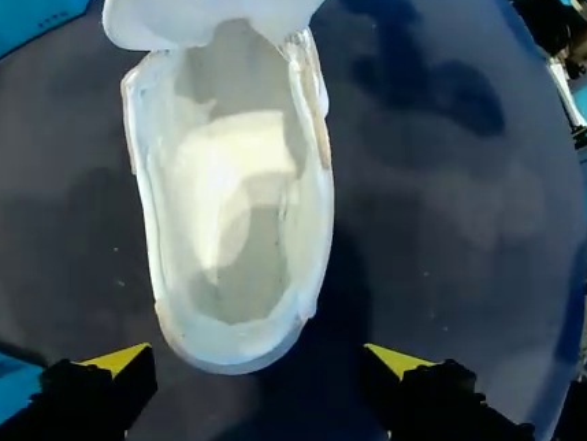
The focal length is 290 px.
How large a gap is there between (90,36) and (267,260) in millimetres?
312

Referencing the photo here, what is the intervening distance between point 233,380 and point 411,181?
206 mm

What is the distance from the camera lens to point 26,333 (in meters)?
0.175

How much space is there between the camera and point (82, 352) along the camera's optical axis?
0.180 meters

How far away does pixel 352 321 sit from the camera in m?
0.202

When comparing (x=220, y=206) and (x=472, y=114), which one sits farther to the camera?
(x=472, y=114)

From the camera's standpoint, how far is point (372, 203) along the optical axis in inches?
8.37

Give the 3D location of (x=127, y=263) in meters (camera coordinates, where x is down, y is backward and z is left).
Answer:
(0.032, -0.193, 0.126)

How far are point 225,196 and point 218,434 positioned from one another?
0.192 metres

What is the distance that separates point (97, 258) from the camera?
0.191 metres

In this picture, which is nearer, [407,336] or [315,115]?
[315,115]

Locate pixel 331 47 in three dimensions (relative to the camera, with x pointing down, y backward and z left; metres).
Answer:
(-0.157, -0.228, -0.039)

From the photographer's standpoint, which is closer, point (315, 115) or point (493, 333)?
point (315, 115)

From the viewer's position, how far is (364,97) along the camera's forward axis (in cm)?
22.3

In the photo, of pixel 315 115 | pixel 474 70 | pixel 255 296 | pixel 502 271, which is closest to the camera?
pixel 315 115

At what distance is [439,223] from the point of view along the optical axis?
0.708 feet

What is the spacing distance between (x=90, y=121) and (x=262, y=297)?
21.6 centimetres

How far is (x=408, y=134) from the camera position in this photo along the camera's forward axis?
22.2 cm

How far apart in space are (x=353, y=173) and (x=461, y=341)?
17.3cm

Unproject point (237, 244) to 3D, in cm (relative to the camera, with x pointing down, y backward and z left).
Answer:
(1.6, -19.6, 3.8)

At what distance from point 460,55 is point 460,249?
0.694 feet

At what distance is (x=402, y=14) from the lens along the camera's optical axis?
0.243m

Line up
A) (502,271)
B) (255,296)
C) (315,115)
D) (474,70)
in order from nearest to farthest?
1. (315,115)
2. (255,296)
3. (502,271)
4. (474,70)
